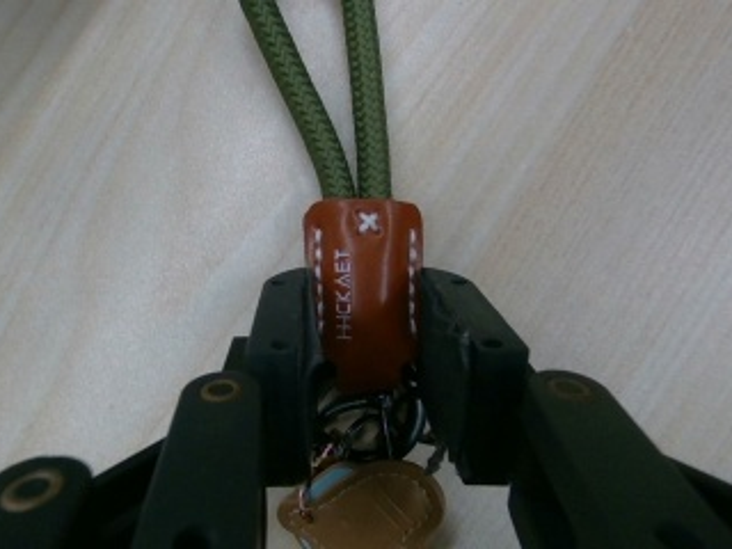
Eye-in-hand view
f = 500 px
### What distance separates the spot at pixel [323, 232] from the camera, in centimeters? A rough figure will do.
8 centimeters

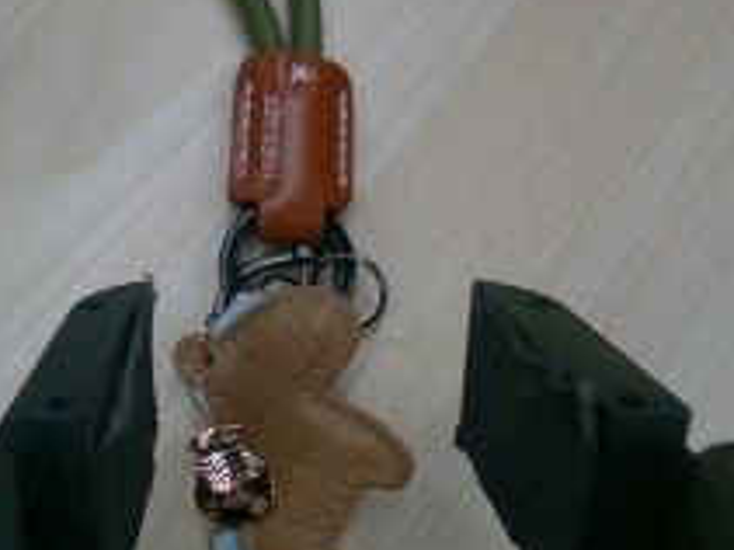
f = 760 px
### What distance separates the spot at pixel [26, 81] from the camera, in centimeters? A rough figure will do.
15 centimeters

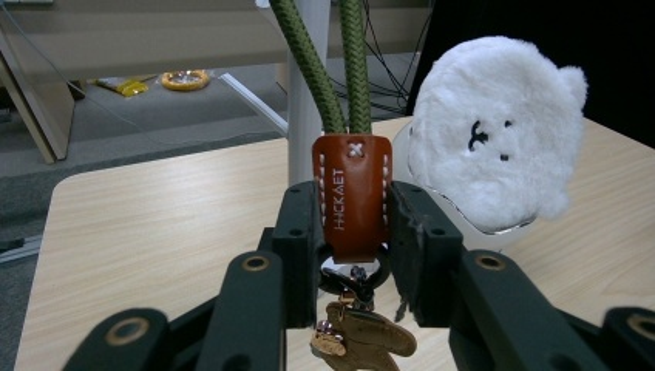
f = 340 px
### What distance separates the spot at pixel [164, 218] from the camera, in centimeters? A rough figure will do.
32 centimeters

